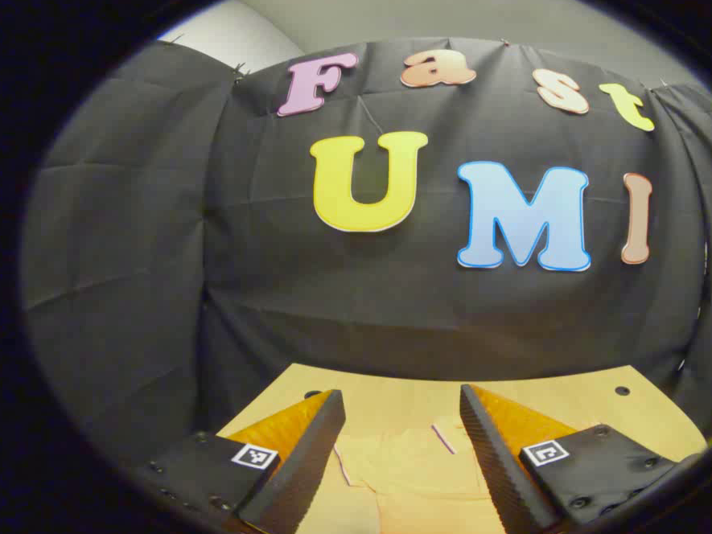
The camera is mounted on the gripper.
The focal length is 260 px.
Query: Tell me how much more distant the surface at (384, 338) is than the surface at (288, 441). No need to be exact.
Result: Looks like 0.62 meters.
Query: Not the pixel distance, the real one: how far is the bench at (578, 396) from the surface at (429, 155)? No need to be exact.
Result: I get 0.89 meters.
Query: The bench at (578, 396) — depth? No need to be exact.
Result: Looks like 0.41 meters.
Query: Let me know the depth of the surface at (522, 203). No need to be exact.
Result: That's 0.56 meters.
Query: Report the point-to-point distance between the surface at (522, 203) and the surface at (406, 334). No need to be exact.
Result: Somewhere around 0.52 meters.
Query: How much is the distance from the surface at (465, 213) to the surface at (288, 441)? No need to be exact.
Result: ~0.67 meters
